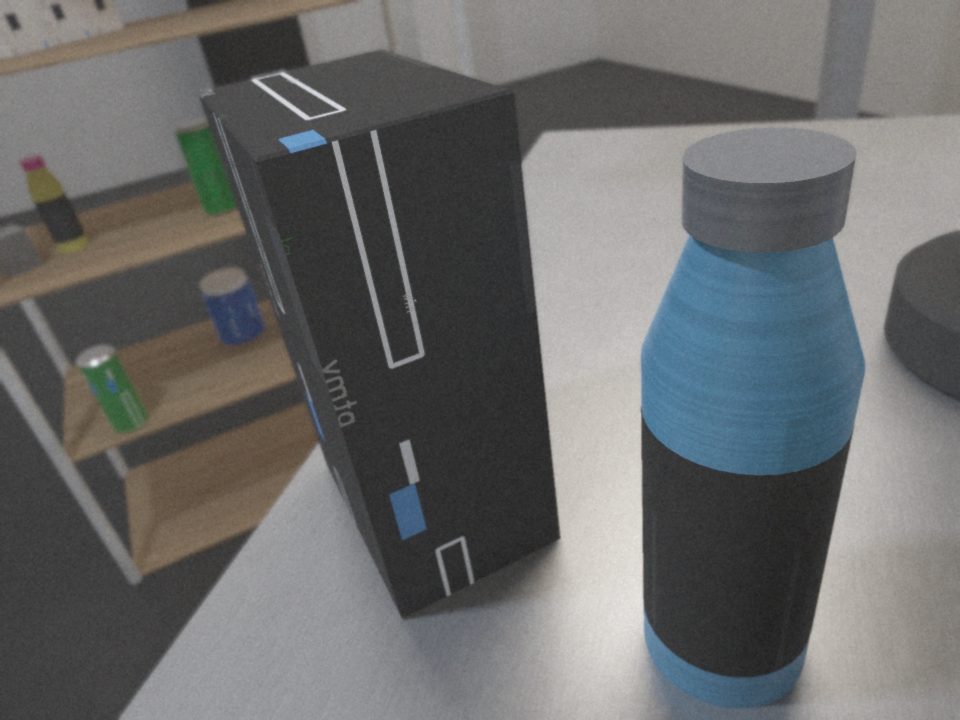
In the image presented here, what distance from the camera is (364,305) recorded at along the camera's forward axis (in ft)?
0.568

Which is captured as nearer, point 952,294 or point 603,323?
point 952,294

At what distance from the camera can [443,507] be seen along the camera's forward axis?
0.713ft

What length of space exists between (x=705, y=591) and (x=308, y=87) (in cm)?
17.0

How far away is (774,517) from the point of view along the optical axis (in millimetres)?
152

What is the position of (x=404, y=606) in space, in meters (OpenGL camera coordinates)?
(-0.025, -0.081, -0.230)

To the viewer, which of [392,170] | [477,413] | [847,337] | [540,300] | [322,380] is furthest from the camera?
[540,300]

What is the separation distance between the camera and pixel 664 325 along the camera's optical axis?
0.149 meters

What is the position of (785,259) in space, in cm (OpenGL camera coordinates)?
(5.6, 1.8, -12.9)

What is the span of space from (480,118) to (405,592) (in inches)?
5.81

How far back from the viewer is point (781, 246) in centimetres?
12.5

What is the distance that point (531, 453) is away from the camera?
8.82 inches

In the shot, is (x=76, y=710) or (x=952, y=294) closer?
(x=952, y=294)

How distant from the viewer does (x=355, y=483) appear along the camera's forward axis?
207 mm

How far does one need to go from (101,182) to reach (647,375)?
3506 millimetres

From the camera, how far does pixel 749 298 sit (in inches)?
5.20

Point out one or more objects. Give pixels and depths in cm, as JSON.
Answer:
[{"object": "box", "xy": [403, 303], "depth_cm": 17.8}]

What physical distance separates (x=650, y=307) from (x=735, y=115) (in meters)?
2.745
